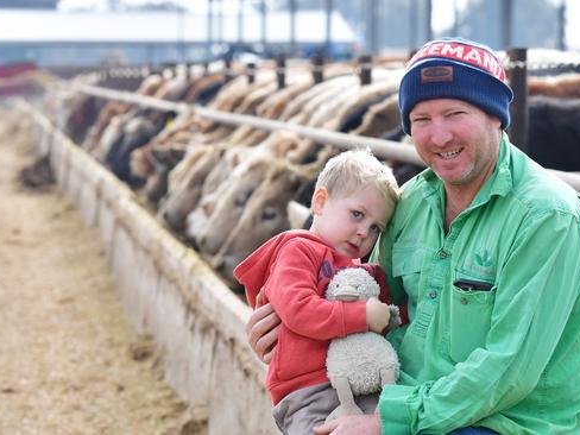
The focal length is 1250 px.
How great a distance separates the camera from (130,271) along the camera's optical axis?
9.19 metres

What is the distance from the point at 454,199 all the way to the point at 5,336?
18.6 feet

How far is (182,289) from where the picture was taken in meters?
6.96

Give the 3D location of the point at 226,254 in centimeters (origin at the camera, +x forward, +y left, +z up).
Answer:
(786, 40, -24)

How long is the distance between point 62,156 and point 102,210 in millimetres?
6399

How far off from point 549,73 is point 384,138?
13.4 feet

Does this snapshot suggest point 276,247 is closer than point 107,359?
Yes

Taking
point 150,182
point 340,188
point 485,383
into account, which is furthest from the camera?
point 150,182

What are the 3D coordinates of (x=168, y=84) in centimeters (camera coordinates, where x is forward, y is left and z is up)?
(1849, 181, 197)

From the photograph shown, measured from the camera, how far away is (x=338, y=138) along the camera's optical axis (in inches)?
269

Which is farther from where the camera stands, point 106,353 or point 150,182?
point 150,182

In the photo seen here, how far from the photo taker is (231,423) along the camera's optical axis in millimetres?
5222

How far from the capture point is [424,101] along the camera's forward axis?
9.87ft

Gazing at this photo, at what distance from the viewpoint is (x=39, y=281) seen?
10.5 meters

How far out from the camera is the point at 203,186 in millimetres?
10064

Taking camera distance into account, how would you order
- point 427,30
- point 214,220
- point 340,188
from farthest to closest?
point 427,30 > point 214,220 > point 340,188

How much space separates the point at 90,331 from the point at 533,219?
5957 millimetres

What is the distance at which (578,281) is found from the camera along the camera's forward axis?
2832 mm

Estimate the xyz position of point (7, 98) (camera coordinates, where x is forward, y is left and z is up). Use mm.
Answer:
(53984, 12271, 5194)

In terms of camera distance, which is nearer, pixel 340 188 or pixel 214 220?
pixel 340 188

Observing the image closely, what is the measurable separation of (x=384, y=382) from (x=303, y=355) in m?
0.25

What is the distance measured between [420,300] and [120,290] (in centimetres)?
657

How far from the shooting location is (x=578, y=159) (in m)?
7.16
